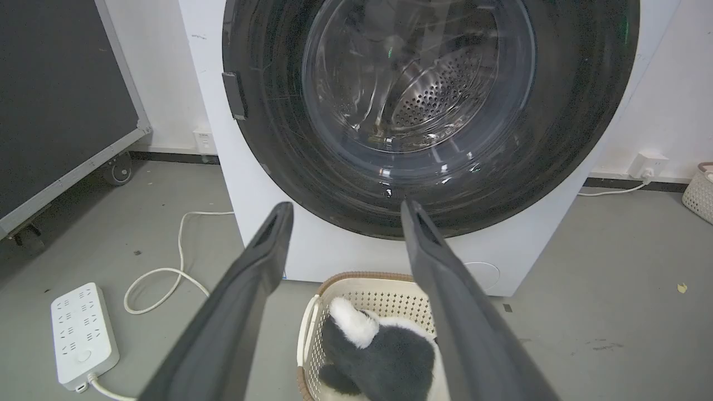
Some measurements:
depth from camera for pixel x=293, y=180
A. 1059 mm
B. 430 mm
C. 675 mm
B
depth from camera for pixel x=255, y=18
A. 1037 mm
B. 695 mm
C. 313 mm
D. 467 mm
C
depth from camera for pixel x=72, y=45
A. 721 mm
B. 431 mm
A
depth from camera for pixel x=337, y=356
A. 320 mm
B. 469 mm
B
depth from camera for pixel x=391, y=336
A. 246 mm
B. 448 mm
B
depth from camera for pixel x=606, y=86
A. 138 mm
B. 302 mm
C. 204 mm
B
